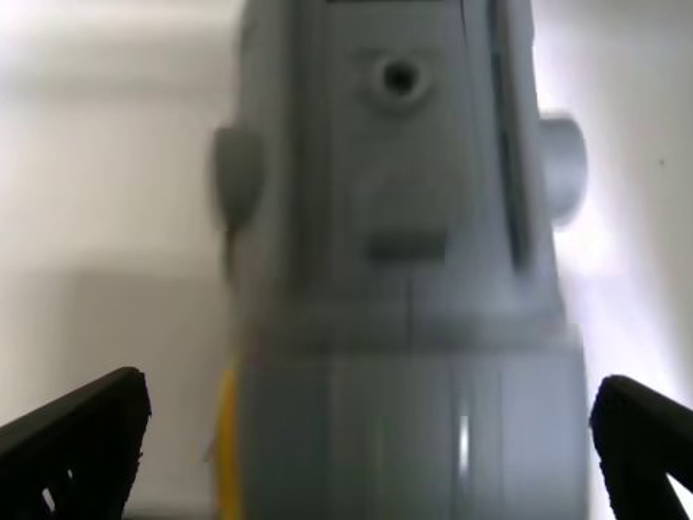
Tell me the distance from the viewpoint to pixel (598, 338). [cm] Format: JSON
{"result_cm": 20.9}
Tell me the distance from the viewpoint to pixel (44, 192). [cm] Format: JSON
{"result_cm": 22.5}
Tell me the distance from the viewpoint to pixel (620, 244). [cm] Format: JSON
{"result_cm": 21.9}
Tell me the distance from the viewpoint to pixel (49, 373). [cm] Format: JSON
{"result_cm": 20.6}
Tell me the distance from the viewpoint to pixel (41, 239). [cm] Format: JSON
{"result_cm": 22.1}
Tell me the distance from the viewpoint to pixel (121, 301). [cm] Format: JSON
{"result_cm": 21.5}
